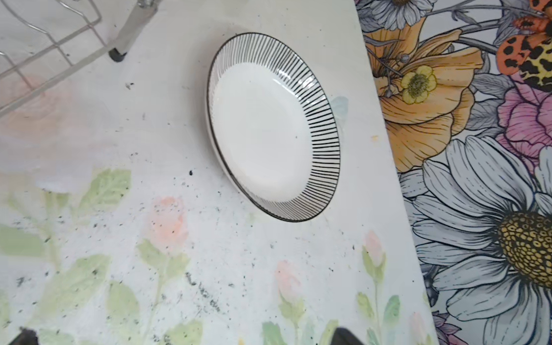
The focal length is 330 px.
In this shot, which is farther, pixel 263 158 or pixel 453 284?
pixel 453 284

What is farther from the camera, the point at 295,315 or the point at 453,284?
the point at 453,284

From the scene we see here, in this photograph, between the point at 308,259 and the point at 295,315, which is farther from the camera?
the point at 308,259

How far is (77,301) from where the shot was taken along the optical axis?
0.718ft

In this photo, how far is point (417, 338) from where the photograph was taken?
0.54 meters

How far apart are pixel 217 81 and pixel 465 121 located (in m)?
0.46

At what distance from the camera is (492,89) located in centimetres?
62.5

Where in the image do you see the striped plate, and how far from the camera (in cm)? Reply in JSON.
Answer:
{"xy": [274, 125], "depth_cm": 42.3}

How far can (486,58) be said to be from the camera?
0.63 meters

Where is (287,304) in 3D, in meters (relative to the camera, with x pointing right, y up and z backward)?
(0.008, -0.132, -0.376)

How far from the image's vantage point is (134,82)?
11.59 inches

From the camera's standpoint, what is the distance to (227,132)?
36.6 cm

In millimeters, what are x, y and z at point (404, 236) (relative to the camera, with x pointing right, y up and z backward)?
(190, -93, -597)

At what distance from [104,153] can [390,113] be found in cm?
58.8

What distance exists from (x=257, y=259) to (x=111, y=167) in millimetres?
177

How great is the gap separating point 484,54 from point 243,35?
444 mm

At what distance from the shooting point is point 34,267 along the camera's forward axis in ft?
0.66

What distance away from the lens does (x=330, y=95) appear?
0.54 m
